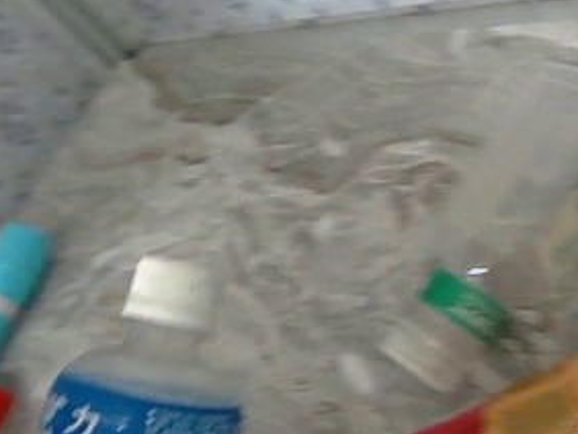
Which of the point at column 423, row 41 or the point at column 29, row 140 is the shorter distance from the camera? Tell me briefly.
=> The point at column 423, row 41, I think.
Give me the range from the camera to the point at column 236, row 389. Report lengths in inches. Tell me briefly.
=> 18.3 inches or so.
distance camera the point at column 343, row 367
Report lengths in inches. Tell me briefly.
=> Roughly 16.9 inches from the viewpoint.
